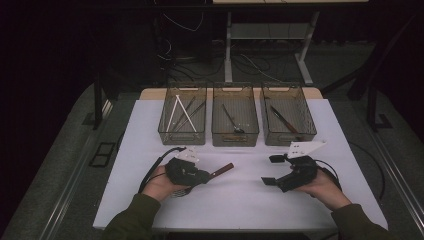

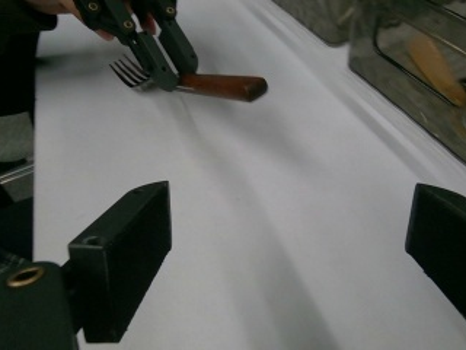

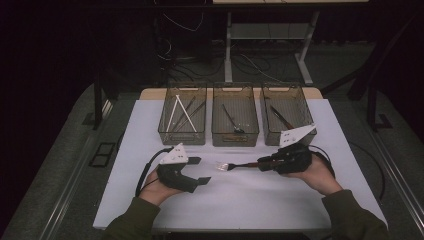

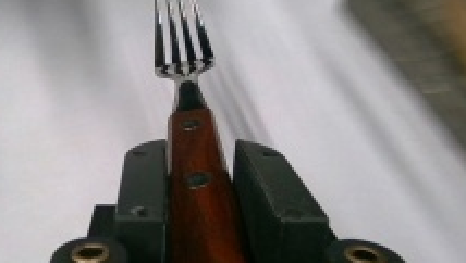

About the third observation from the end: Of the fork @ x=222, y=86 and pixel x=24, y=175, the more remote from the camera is pixel x=24, y=175.
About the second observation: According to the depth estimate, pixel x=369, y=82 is 0.244 m from the camera.
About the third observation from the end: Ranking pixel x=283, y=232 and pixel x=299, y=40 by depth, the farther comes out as pixel x=299, y=40.
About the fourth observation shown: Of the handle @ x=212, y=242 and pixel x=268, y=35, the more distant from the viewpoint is pixel x=268, y=35.
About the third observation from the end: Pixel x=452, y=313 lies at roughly 0.139 m from the camera.
